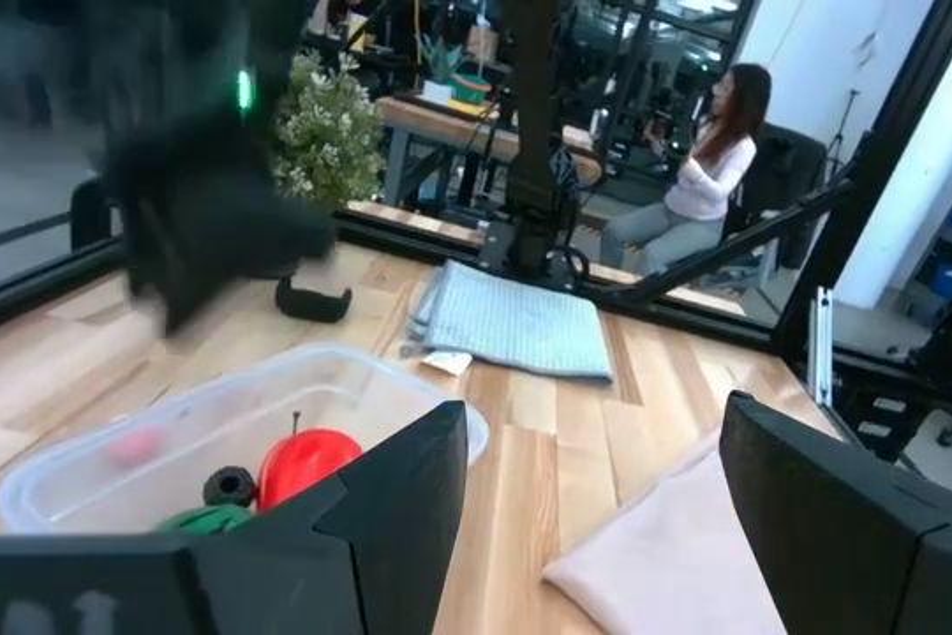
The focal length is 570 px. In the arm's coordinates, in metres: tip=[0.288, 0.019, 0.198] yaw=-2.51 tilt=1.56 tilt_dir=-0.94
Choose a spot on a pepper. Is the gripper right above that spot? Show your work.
Pepper: pixel (318, 450)
Where the gripper would land: below the picture
Gap right in the picture ≈ -0.089 m
Gap up in the picture ≈ 0.151 m
Picture right, in the arm's axes = (cos(yaw), sin(yaw)) = (cos(-2.51), sin(-2.51)) = (-0.807, -0.590)
Picture up, in the arm's axes = (-sin(yaw), cos(yaw)) = (0.590, -0.807)
Move = gap right · picture right + gap up · picture up = -0.089 · (-0.807, -0.590) + 0.151 · (0.590, -0.807) = (0.161, -0.069) m
Goal = tip + move = (0.288, 0.019) + (0.161, -0.069) = (0.449, -0.050) m
Distance to move = √(0.161² + (-0.069)²) = 0.175 m
Lined up (within 0.02 m)? 0.175 ≥ 0.02, so no
